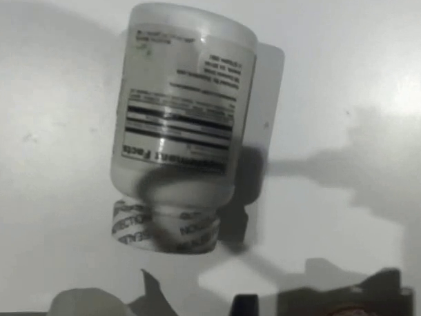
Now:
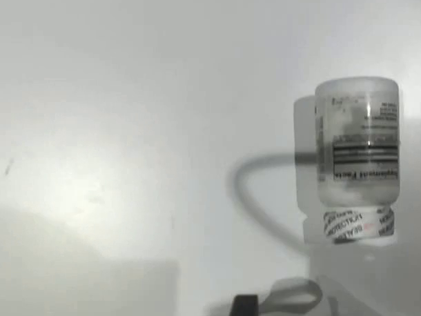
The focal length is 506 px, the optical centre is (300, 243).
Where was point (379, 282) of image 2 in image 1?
[201, 310]
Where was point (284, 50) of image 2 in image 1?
out of view
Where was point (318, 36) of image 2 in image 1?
out of view
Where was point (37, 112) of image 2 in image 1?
out of view
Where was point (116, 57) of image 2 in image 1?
out of view
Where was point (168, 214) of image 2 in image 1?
out of view
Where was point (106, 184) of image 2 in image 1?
out of view
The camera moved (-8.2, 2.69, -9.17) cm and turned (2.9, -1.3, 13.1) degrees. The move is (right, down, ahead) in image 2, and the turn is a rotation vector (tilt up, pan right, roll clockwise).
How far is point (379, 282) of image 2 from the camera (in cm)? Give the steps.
Same point in image 1: (201, 310)
Lens distortion: small
With the camera's turn undone = (201, 310) rotated by (-2.9, 1.3, -13.1) degrees = (233, 355)
Shift in x = 233 - 379 = -146 px
Pixels from centre = 233 - 300 = -67 px
Depth = (focal length * move right - pixels from centre * move ahead) / shift = (506 * (-8.2) - (-67) * (-9.17)) / (-146) = (-4149.2 - 614.39) / (-146) = -4763.59 / (-146) = 32.6 cm
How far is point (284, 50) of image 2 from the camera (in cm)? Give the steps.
Same point in image 1: out of view, so can't triangulate
Depth ~ 29.8 cm
